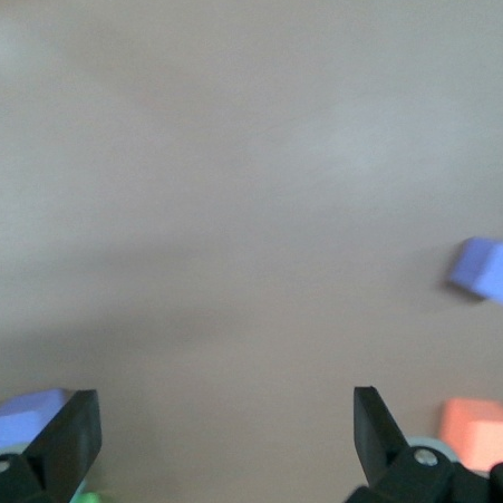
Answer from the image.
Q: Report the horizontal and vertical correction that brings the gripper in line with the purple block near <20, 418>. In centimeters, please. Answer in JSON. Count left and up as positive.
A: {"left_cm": 25.0, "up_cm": -17.8}
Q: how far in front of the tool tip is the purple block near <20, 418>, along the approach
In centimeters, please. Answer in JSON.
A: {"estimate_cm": 29.7}
